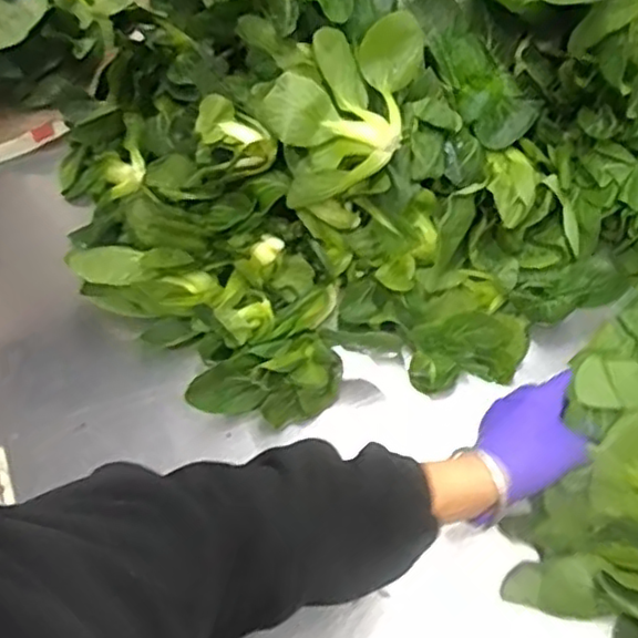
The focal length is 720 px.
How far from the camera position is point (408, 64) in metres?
0.591

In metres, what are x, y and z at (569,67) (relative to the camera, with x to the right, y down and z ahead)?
(0.215, -0.214, 0.629)

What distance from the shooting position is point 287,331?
639 mm

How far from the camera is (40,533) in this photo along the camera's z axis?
28.0cm

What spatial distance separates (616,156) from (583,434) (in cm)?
27.3

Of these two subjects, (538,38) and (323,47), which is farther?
(538,38)

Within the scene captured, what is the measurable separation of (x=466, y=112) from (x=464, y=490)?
344mm

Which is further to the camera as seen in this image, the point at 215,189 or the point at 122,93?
the point at 122,93

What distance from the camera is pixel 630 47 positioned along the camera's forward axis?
64.3 centimetres

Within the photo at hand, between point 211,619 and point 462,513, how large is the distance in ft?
0.697

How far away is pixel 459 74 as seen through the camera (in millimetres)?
648

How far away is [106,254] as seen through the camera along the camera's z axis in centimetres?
65.5

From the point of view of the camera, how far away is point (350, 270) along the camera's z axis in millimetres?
677

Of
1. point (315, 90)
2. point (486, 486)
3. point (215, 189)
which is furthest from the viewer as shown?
point (215, 189)

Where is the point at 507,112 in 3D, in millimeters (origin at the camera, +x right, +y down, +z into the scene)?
(169, -183, 655)

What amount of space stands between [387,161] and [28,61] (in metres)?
0.453

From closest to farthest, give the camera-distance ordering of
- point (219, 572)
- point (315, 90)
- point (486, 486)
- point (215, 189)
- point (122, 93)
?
point (219, 572) < point (486, 486) < point (315, 90) < point (215, 189) < point (122, 93)

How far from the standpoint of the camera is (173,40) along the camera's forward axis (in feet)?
2.363

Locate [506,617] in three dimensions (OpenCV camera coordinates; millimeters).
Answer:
(169, 269, 621)

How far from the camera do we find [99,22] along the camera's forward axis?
0.862m

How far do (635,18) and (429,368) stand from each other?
350 millimetres

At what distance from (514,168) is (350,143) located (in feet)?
0.599

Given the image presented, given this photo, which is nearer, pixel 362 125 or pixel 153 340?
pixel 362 125
